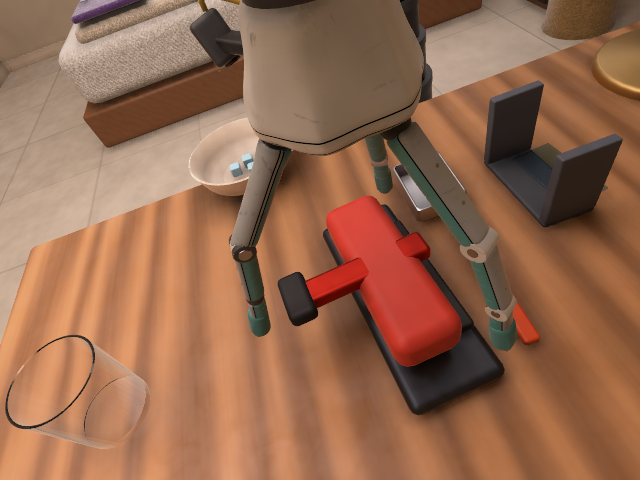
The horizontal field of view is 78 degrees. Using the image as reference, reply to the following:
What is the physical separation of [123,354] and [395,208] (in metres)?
0.326

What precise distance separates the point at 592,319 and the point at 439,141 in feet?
0.874

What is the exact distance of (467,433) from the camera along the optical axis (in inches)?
11.30

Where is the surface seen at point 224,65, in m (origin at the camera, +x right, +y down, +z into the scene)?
(-0.054, -0.098, 0.221)

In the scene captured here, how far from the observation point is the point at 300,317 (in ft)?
0.995

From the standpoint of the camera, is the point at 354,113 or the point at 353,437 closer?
the point at 354,113

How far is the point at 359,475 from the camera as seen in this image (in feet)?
0.940

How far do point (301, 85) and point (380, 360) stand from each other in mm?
254

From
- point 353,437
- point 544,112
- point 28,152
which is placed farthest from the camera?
point 28,152

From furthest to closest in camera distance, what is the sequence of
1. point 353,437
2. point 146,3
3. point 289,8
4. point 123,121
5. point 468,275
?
point 123,121 > point 146,3 > point 468,275 > point 353,437 > point 289,8

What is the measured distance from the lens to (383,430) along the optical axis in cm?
30.2

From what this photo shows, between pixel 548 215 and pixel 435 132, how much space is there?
0.633 ft

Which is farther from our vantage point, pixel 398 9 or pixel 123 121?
pixel 123 121

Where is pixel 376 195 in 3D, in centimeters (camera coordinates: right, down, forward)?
(6.6, -5.2, 46.0)

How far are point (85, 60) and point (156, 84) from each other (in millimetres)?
343

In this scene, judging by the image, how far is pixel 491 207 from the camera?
41.0cm

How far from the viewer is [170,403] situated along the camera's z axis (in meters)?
0.358

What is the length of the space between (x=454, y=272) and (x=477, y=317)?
49mm

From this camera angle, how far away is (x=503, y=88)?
1.735ft

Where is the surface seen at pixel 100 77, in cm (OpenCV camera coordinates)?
(-114.8, -85.0, 206.0)

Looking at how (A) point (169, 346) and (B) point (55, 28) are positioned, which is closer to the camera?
(A) point (169, 346)

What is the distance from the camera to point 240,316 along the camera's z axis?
1.309ft

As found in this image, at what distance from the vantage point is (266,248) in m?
0.449
